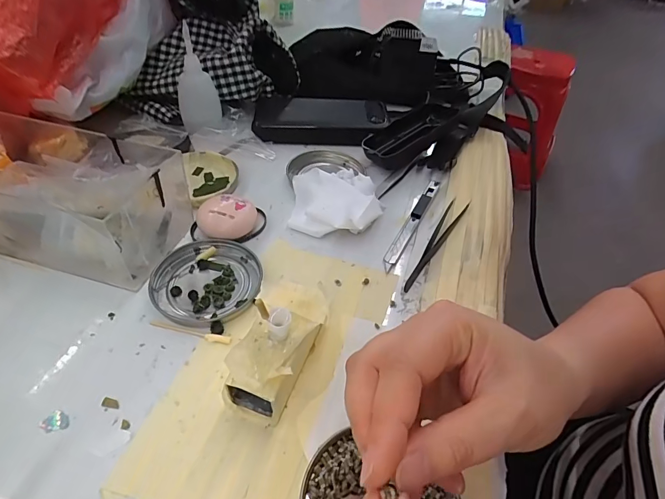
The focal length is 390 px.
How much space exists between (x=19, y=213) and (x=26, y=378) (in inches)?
4.24

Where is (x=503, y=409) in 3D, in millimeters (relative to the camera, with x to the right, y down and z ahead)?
(70, 65, 162)

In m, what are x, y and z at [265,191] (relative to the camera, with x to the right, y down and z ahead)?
(-0.065, -0.056, 0.383)

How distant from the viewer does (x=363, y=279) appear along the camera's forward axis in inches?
12.30

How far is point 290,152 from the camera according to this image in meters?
0.445

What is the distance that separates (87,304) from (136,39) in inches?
11.27

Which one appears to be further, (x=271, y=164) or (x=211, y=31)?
(x=211, y=31)

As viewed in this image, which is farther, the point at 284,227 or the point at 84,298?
the point at 284,227

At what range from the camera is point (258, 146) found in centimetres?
43.2

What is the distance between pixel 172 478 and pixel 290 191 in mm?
248

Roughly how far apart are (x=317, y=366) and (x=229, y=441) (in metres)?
0.068

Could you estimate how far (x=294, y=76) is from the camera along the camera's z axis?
50.7cm

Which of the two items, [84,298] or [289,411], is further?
[84,298]

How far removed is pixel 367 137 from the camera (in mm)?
430

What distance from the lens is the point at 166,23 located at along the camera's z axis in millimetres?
455

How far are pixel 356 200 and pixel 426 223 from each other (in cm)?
7.1

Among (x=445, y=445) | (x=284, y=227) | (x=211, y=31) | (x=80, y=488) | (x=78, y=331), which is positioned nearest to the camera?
(x=445, y=445)

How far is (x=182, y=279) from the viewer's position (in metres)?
0.303

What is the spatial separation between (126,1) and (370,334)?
1.348 feet

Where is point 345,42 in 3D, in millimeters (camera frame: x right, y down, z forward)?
(19, -303, 576)

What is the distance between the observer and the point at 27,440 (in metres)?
0.217

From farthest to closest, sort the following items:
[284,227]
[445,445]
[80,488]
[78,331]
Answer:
[284,227] → [78,331] → [80,488] → [445,445]

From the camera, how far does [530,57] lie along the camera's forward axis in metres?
1.628
